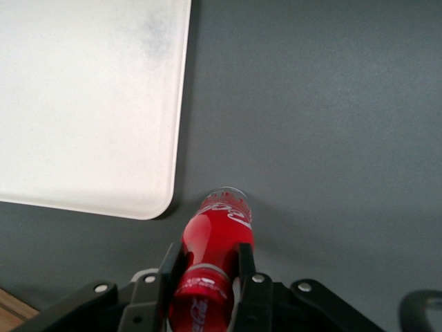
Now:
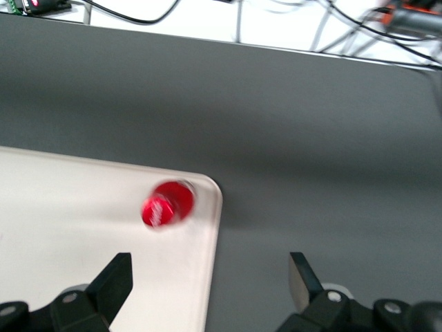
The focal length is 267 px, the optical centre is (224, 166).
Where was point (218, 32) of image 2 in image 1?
out of view
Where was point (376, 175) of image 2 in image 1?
out of view
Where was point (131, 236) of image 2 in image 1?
[77, 62]
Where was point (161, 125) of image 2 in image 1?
out of view
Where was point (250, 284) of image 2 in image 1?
[244, 127]
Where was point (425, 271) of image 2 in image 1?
out of view
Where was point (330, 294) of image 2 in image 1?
on the gripper
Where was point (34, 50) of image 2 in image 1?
out of view
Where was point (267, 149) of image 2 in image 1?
out of view
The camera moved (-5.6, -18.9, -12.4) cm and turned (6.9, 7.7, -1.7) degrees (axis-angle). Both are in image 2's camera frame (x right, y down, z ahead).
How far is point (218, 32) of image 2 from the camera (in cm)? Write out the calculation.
Match in image 1: out of view, so can't triangulate
Depth ≈ 45.3 cm
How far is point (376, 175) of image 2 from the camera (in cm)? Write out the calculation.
Match in image 1: out of view, so can't triangulate
Depth ≈ 43.4 cm
